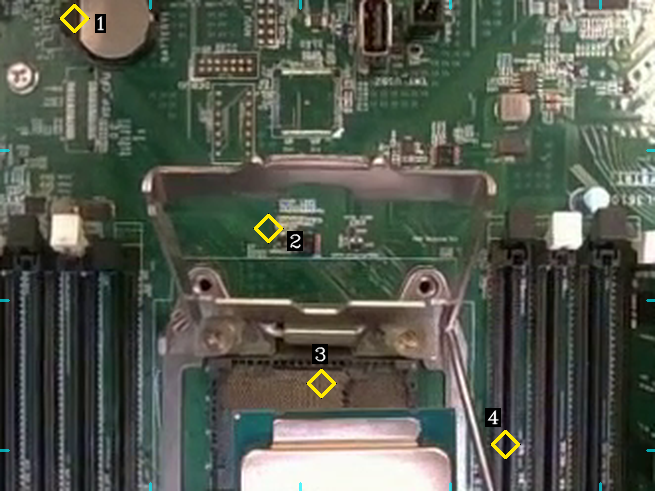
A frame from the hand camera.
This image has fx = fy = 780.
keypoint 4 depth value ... 19 cm
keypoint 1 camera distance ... 19 cm
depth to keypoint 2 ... 20 cm
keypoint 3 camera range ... 19 cm
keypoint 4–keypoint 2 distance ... 8 cm
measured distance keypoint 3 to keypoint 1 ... 11 cm
